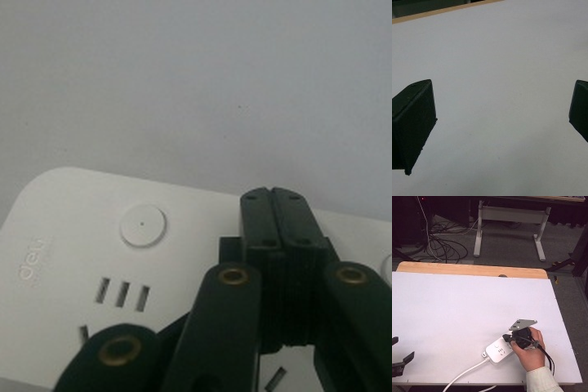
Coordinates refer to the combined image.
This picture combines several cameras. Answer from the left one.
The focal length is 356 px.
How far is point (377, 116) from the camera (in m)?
0.171
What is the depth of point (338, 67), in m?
0.182
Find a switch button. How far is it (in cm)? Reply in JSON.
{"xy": [144, 223], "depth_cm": 11.4}
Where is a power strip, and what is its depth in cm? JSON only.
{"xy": [70, 270], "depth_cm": 10.9}
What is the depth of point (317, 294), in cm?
7.4
